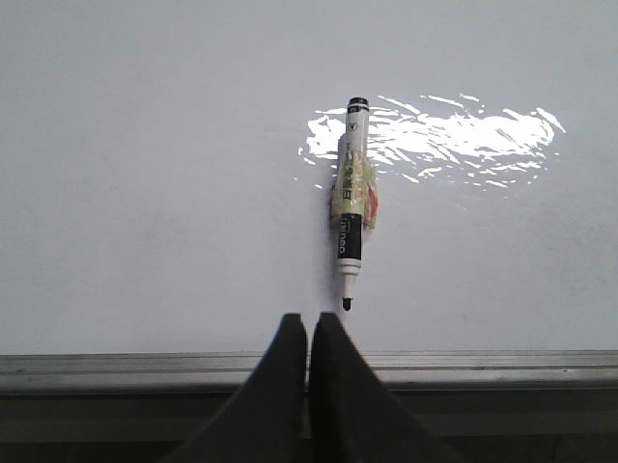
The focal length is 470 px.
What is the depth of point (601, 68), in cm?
36.9
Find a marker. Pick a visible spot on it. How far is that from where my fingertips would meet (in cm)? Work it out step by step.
Where the fingertips would meet: pixel (307, 347), depth ~ 11.6 cm
Marker: pixel (352, 190), depth ~ 29.2 cm
Ahead = object depth - fingertip depth = 29.2 - 11.6 = 17.6 cm
Right of the fingertips ~ 2.7 cm
Down from the fingertips ~ -4.6 cm
Distance = sqrt(ahead**2 + right**2 + down**2) = sqrt(17.6**2 + 2.7**2 + (-4.6)**2) = 18.4 cm
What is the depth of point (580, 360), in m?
0.291
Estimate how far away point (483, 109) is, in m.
0.349
